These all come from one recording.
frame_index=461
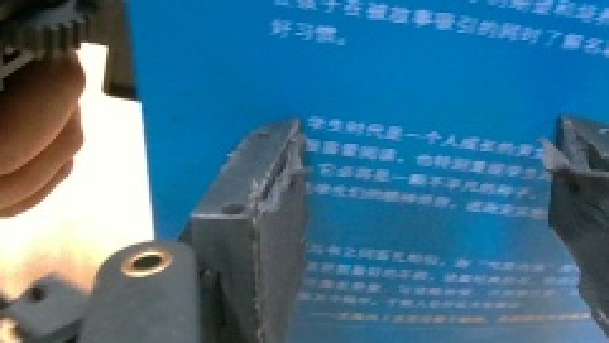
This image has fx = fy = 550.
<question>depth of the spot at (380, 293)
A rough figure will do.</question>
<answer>~15 cm</answer>
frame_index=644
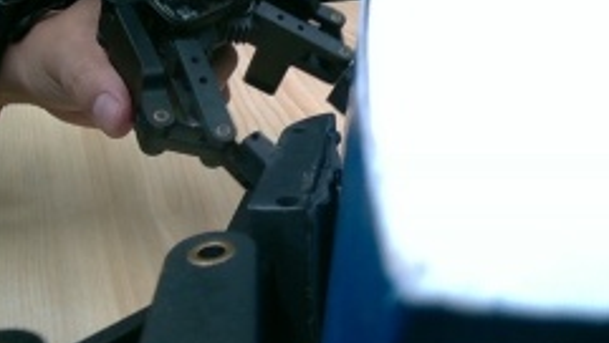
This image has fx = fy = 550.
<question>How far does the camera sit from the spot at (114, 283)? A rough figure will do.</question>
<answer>~32 cm</answer>
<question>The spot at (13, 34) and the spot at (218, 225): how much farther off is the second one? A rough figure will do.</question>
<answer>~9 cm</answer>
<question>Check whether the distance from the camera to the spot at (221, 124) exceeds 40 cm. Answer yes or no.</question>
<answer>No</answer>
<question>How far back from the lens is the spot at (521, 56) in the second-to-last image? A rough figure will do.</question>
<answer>~10 cm</answer>
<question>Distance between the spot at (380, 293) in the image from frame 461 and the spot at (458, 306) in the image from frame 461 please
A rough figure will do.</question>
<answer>~2 cm</answer>
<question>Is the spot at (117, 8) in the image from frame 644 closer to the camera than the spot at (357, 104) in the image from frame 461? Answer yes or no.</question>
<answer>No</answer>
